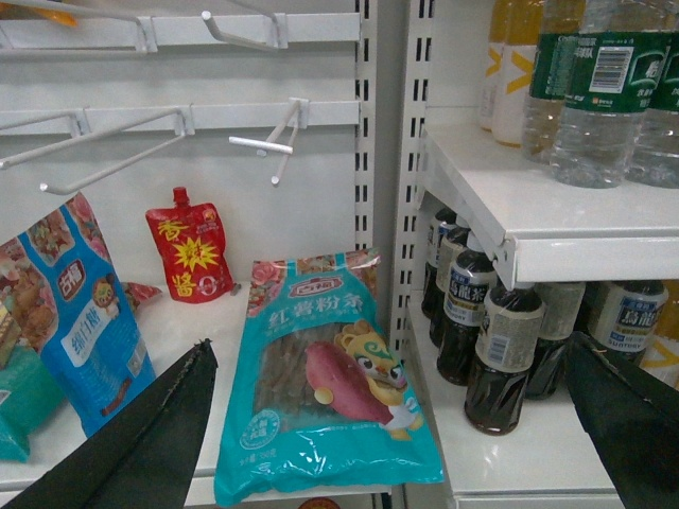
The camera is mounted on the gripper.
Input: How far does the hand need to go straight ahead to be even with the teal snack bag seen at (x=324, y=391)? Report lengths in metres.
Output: 0.226m from the fingertips.
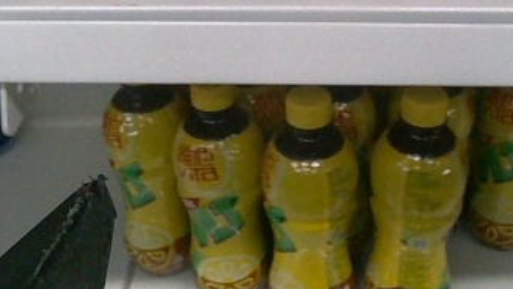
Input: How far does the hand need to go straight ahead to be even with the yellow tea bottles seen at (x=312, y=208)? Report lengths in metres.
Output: 0.236m from the fingertips.
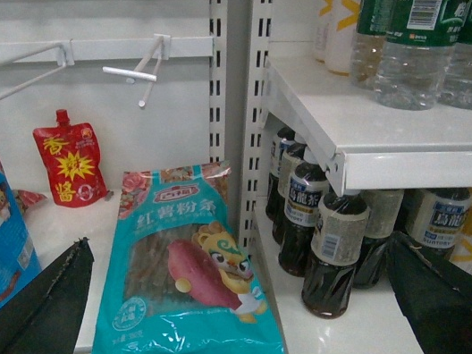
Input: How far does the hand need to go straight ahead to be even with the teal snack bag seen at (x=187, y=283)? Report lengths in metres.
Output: 0.223m from the fingertips.
